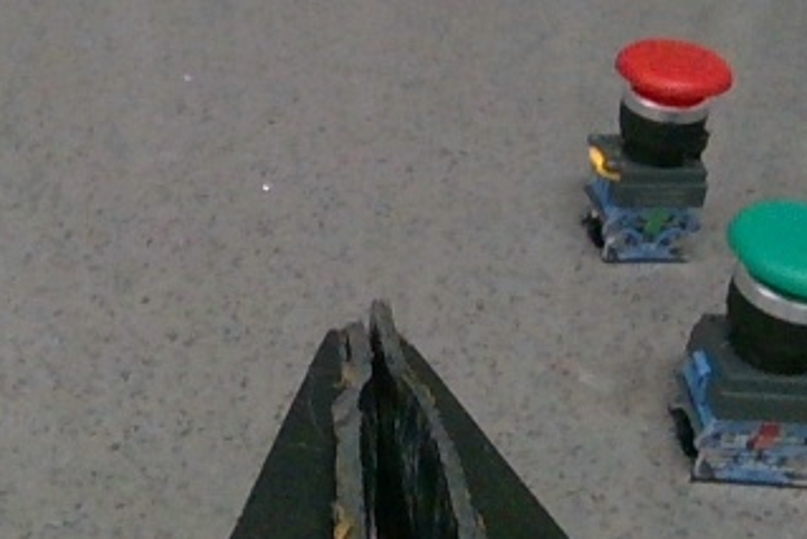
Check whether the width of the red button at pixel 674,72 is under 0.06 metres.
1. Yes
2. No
1.
